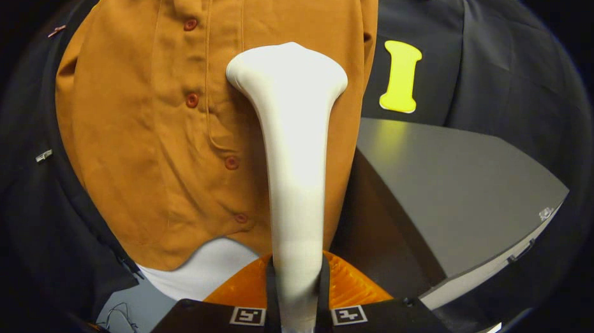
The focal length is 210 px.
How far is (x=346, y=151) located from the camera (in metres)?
0.207

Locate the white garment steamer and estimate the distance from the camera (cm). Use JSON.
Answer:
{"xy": [291, 140], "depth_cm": 12.2}

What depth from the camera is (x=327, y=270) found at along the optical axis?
0.110 metres

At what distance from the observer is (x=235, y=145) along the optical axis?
0.199m

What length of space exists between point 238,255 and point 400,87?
29.30 inches

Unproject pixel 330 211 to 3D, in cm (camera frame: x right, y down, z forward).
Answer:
(3.9, 6.0, 23.4)

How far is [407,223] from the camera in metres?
0.119

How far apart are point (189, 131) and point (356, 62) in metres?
0.181

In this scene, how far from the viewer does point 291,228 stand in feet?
0.372

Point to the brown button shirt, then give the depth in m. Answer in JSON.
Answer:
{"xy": [155, 122], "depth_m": 0.180}

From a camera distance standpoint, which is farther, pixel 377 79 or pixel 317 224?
pixel 377 79

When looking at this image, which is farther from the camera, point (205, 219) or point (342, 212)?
point (342, 212)

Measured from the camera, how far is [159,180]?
0.664 feet

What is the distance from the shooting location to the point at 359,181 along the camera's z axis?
8.00 inches

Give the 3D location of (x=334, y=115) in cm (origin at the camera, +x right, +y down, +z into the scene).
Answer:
(3.5, -5.6, 19.2)

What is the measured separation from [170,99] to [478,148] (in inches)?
18.42

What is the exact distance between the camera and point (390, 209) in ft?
0.471

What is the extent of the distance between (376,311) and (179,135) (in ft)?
0.733

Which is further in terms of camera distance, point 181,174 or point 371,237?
point 181,174
